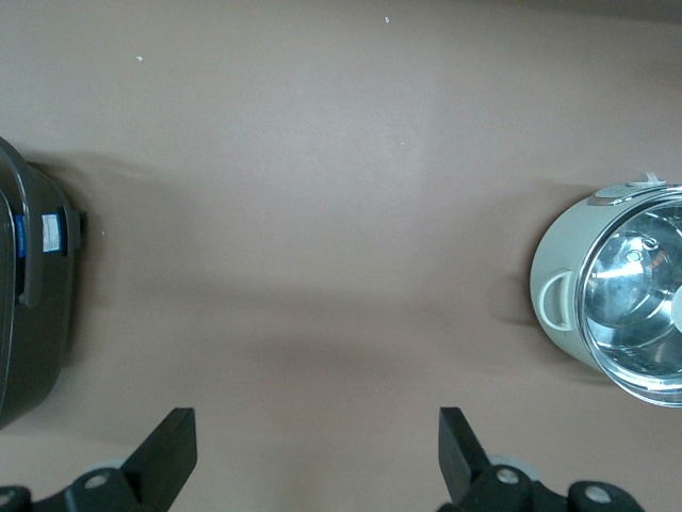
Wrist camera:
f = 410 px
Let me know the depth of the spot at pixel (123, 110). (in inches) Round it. That's 22 in.
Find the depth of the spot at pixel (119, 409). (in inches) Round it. Somewhere near 24 in.
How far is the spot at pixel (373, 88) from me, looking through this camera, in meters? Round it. Its depth is about 0.56 m.
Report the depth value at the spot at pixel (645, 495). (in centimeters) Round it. Its depth is about 64 cm.
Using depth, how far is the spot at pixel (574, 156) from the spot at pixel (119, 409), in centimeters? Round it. Just about 76 cm.
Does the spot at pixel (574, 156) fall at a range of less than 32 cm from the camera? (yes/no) no
